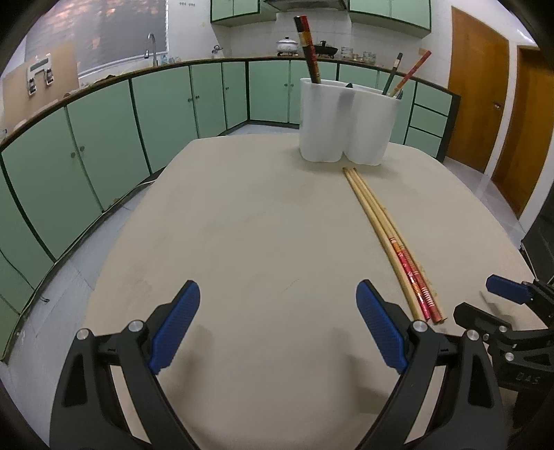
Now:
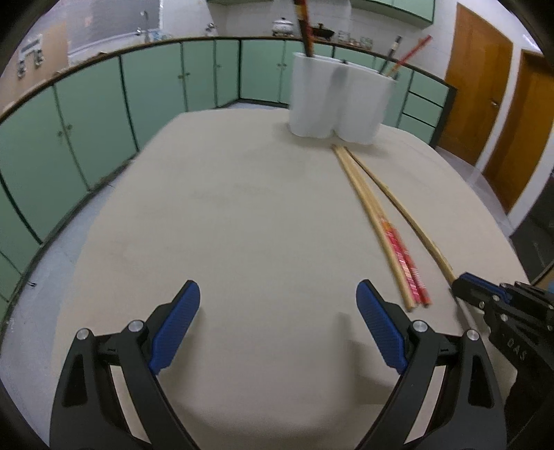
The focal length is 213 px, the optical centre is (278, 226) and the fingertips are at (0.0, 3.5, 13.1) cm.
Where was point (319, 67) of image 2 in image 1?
[326, 92]
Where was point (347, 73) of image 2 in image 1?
[353, 97]
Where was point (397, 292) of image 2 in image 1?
[404, 306]
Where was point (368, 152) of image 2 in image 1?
[378, 174]
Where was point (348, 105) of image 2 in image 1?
[356, 128]
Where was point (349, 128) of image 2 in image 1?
[358, 150]
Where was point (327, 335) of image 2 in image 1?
[330, 350]
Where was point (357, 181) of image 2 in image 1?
[368, 204]
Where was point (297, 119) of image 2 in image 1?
[308, 145]
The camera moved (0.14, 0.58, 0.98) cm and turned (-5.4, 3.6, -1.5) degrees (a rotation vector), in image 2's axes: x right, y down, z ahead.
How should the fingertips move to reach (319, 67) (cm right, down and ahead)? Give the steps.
Match in image 1: (326, 92)
Lens distortion: too large to triangulate
Estimated depth ≈ 20.3 cm
Right of the camera ≈ 5.1 cm
Down from the camera ≈ -19.6 cm
Offset = (right, down, depth) - fingertips = (5.1, -19.6, 20.3) - (0.0, 3.5, 13.1) = (5.1, -23.1, 7.2) cm
Between the fingers? no
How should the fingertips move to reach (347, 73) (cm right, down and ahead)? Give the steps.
Match in image 1: (353, 97)
Lens distortion: too large to triangulate
Estimated depth ≈ 21.0 cm
Right of the camera ≈ 8.9 cm
Down from the camera ≈ -19.8 cm
Offset = (right, down, depth) - fingertips = (8.9, -19.8, 21.0) - (0.0, 3.5, 13.1) = (8.9, -23.3, 7.9) cm
Between the fingers? no
